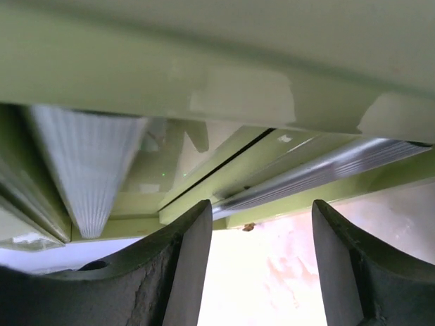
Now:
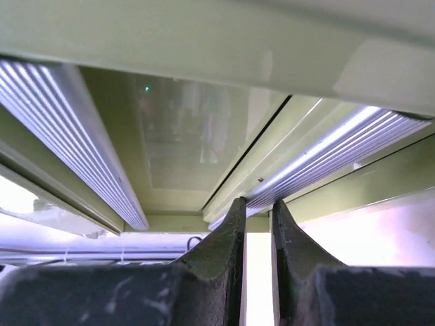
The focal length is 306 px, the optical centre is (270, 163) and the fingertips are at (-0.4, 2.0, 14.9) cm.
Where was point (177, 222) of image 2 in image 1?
[131, 226]
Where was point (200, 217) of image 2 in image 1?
[157, 220]
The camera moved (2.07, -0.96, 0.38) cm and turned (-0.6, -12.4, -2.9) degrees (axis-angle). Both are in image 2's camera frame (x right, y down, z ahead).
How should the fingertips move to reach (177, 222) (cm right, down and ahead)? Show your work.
Match in image 1: (131, 226)
Lens distortion: small
Corrected for the turn = (131, 226) rotated by (0.6, 12.4, 2.9) degrees = (202, 213)
Disparity in x = 202 - 177 = 25 px
Pixels from centre = 202 - 270 = -68 px
Depth = (focal length * move right - pixels from centre * move ahead) / disparity = (306 * 2.07 - (-68) * 0.38) / 25 = (633.42 - (-25.84)) / 25 = 659.26 / 25 = 26.4 cm
Right of the camera = (x - centre x) * depth / focal length = (177 - 270) * 26.4 / 306 = -8.0 cm
Down from the camera = (y - centre y) * depth / focal length = (222 - 163) * 26.4 / 306 = 5.1 cm
From the fingertips = (right, down, depth) - fingertips = (-8.0, 5.1, 26.4) - (-0.4, 2.0, 14.9) = (-7.6, 3.1, 11.5) cm
Would the fingertips close on that exact spot? no
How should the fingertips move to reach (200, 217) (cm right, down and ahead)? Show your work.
Match in image 1: (157, 220)
Lens distortion: small
Corrected for the turn = (157, 220) rotated by (0.6, 12.4, 2.9) degrees = (225, 210)
Disparity in x = 225 - 200 = 25 px
Pixels from centre = 225 - 270 = -45 px
Depth = (focal length * move right - pixels from centre * move ahead) / disparity = (306 * 2.07 - (-45) * 0.38) / 25 = (633.42 - (-17.1)) / 25 = 650.52 / 25 = 26.0 cm
Right of the camera = (x - centre x) * depth / focal length = (200 - 270) * 26.0 / 306 = -5.9 cm
Down from the camera = (y - centre y) * depth / focal length = (217 - 163) * 26.0 / 306 = 4.6 cm
From the fingertips = (right, down, depth) - fingertips = (-5.9, 4.6, 26.0) - (-0.4, 2.0, 14.9) = (-5.5, 2.6, 11.1) cm
Would the fingertips close on that exact spot? no
